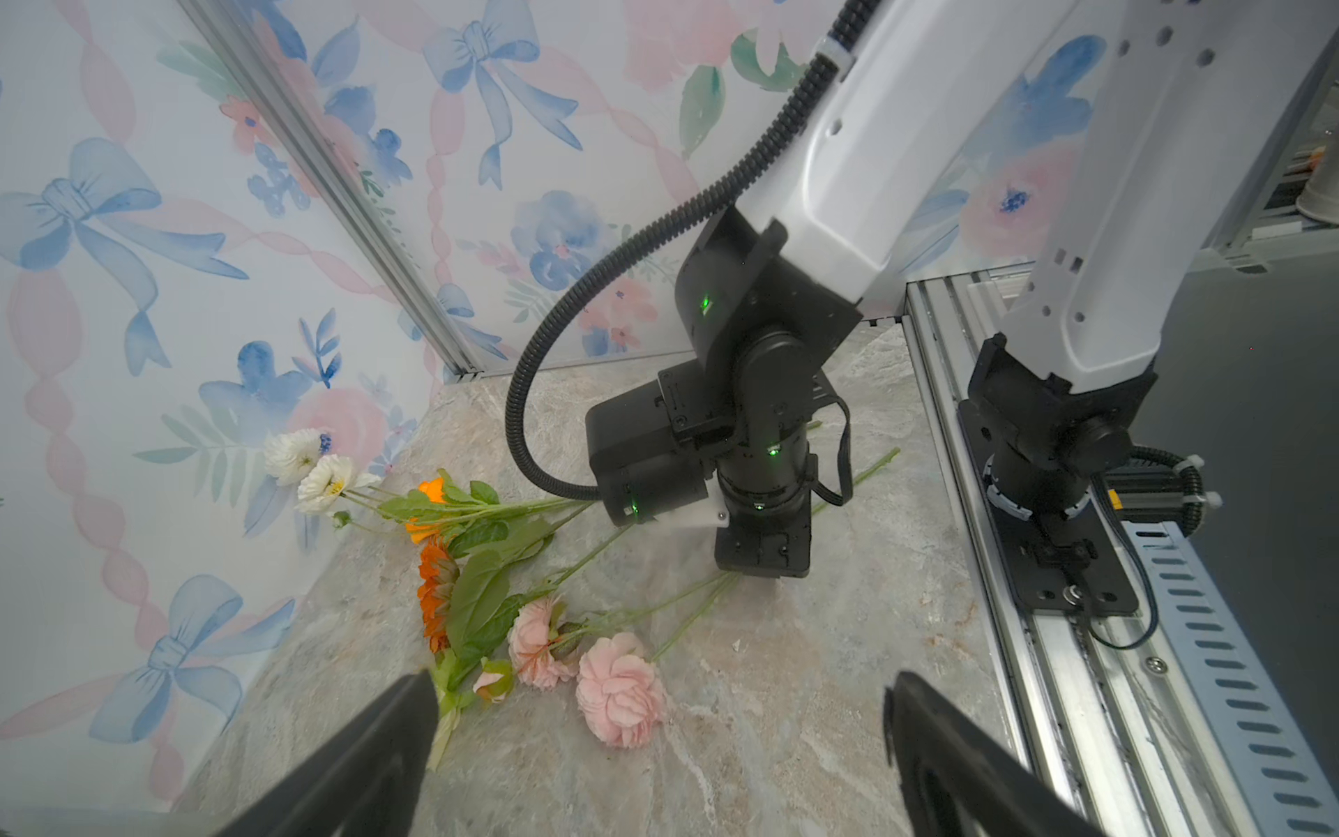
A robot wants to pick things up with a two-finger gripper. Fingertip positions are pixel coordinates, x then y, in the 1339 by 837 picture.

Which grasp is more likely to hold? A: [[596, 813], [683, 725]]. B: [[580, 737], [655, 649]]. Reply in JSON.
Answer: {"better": "B", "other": "misses"}

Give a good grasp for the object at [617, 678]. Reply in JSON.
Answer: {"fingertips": [[577, 724], [659, 653]]}

